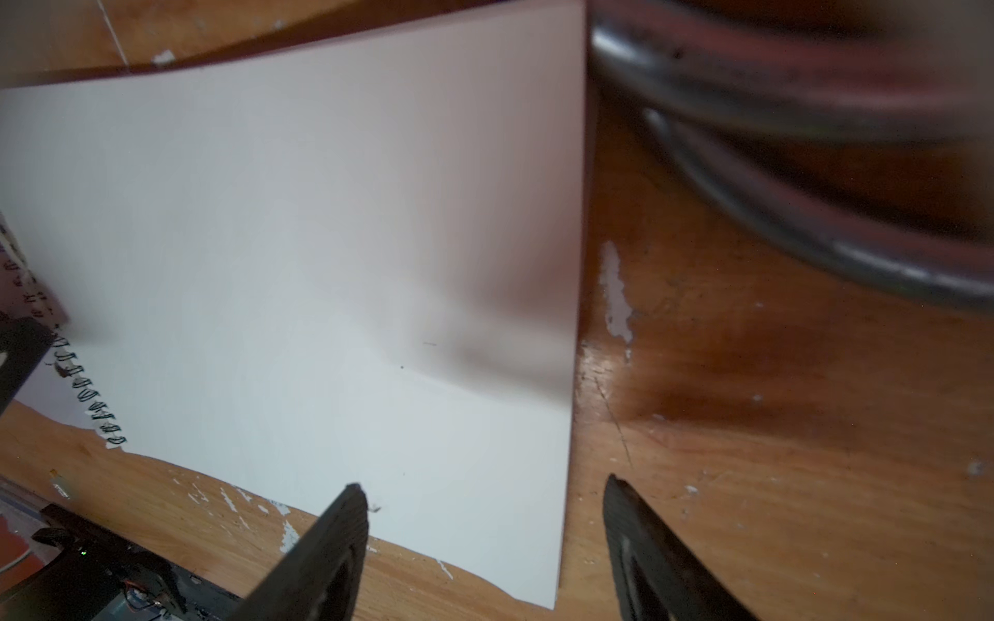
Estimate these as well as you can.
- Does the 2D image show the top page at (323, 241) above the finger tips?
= yes
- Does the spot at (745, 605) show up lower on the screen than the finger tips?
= yes
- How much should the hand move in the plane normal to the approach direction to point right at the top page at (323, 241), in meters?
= left by 0.055, up by 0.054
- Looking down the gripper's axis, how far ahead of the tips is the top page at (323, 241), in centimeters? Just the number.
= 4.8
